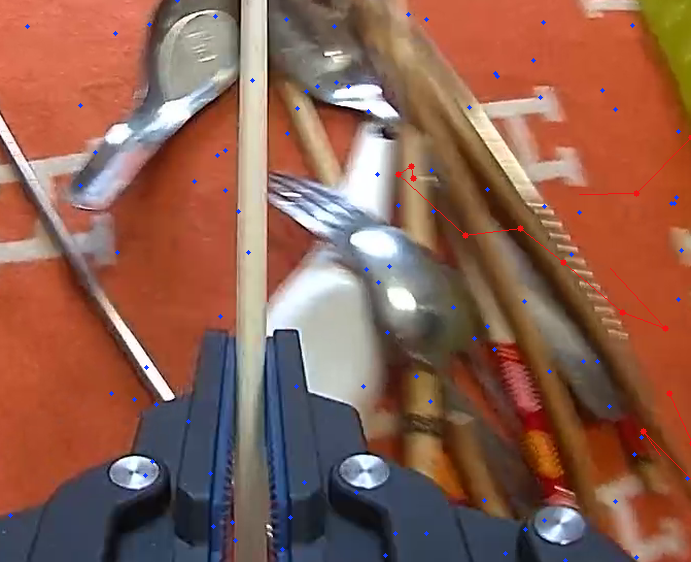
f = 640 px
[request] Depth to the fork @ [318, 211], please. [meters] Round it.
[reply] about 0.19 m
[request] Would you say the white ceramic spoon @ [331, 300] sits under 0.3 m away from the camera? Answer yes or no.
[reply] yes
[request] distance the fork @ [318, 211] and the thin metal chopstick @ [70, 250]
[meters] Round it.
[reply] about 0.08 m
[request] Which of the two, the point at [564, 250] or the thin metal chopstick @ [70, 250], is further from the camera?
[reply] the point at [564, 250]
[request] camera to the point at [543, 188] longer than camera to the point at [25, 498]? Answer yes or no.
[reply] yes
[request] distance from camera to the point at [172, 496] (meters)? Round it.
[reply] about 0.08 m
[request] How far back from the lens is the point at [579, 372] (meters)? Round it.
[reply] about 0.20 m
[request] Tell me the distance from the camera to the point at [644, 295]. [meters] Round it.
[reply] about 0.23 m
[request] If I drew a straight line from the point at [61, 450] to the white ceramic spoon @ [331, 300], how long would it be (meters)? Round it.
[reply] about 0.09 m
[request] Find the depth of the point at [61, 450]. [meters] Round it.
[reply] about 0.17 m
